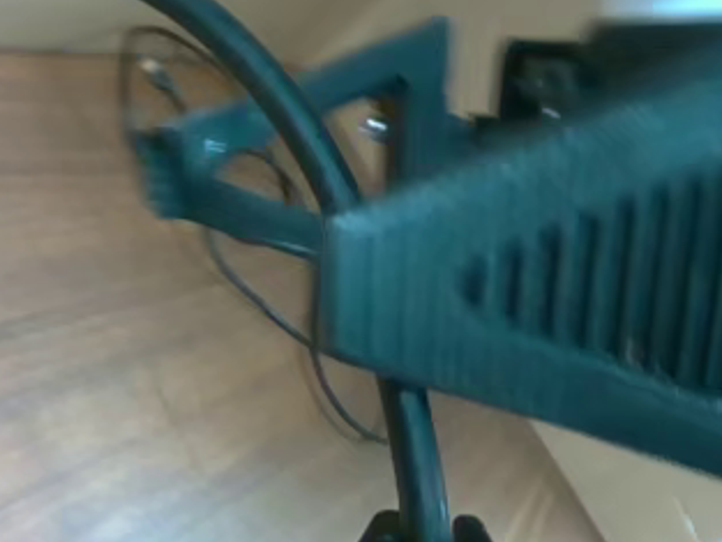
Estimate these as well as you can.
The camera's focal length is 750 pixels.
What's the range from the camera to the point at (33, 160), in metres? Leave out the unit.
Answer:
0.607
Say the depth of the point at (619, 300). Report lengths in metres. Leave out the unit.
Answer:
0.086
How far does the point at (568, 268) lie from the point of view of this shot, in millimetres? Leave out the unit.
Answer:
83
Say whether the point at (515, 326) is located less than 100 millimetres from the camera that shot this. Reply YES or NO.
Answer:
YES.
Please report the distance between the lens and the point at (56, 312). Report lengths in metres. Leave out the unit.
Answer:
0.549
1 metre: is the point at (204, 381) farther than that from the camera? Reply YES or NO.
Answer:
NO.
